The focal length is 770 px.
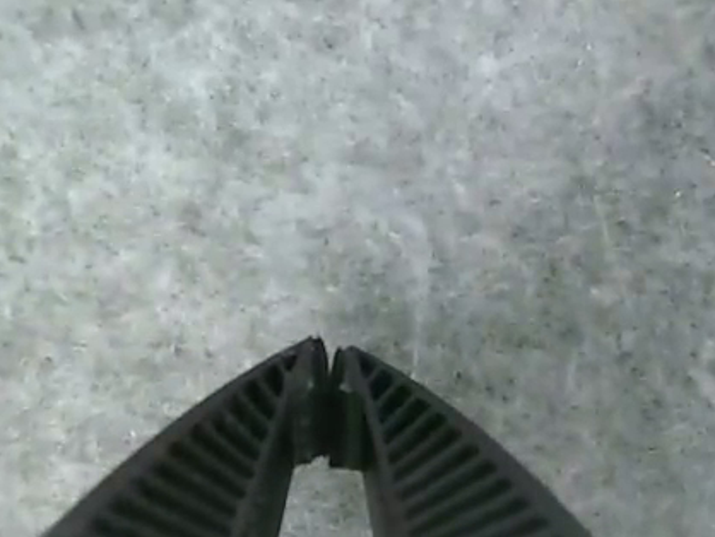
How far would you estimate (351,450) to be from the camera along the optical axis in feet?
0.386

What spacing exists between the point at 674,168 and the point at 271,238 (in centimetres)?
7.6

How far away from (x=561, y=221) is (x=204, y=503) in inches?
3.20

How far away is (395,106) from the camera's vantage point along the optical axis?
0.141 m

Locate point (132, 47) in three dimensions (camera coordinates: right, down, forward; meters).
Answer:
(-0.041, -0.040, 0.141)

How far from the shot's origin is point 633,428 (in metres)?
0.138

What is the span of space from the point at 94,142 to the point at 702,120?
112mm

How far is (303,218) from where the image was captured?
5.50 inches

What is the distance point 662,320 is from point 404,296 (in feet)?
0.156

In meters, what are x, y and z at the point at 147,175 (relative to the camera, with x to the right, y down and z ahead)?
(-0.038, -0.017, 0.140)

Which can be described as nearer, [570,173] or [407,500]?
[407,500]

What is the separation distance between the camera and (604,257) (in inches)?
5.50

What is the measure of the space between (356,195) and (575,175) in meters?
0.041

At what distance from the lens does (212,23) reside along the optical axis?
0.142m

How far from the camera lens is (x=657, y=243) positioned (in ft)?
0.459

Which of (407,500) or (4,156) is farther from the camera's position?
(4,156)

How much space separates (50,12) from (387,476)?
0.340 feet

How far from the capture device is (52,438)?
0.449 feet

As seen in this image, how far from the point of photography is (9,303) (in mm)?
138

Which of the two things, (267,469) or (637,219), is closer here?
(267,469)

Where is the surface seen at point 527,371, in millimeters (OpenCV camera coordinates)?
(31, 19, 138)
